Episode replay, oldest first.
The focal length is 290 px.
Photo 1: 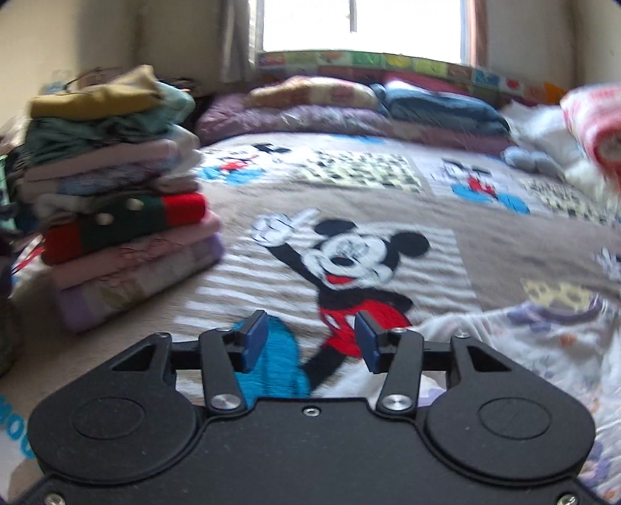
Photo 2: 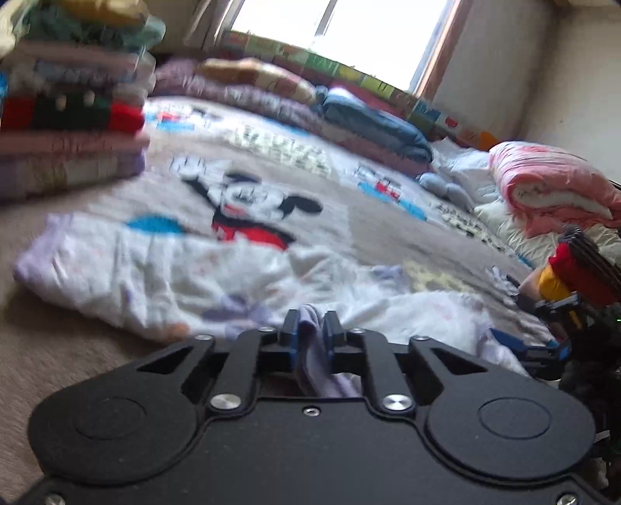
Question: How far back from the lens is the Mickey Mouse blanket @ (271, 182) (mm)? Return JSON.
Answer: {"result_mm": 446}

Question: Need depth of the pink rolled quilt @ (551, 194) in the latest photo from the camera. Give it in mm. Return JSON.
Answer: {"result_mm": 728}

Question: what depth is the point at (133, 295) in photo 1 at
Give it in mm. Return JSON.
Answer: {"result_mm": 252}

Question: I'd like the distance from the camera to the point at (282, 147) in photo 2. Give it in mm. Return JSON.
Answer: {"result_mm": 712}

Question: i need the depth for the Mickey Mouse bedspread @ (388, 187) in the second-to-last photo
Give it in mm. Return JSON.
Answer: {"result_mm": 545}

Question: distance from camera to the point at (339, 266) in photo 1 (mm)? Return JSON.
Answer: {"result_mm": 322}

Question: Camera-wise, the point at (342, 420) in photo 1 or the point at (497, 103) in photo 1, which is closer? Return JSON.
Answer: {"result": "point at (342, 420) in photo 1"}

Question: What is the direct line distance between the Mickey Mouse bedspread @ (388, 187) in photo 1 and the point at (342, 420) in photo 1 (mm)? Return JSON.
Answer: {"result_mm": 536}

